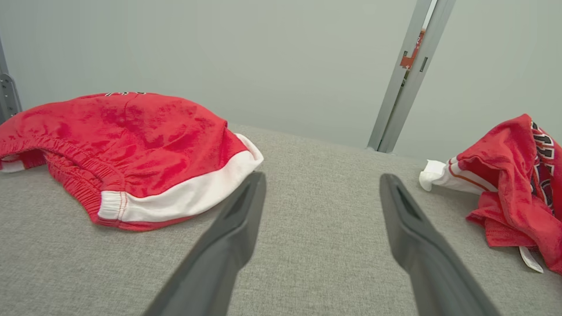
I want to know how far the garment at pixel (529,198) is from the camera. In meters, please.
0.259m
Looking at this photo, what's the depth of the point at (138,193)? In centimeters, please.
24.1cm
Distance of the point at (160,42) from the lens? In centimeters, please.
70.2cm
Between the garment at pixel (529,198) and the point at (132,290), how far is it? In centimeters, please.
36.3cm
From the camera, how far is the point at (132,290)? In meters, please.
0.200m
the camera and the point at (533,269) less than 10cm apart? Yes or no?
No
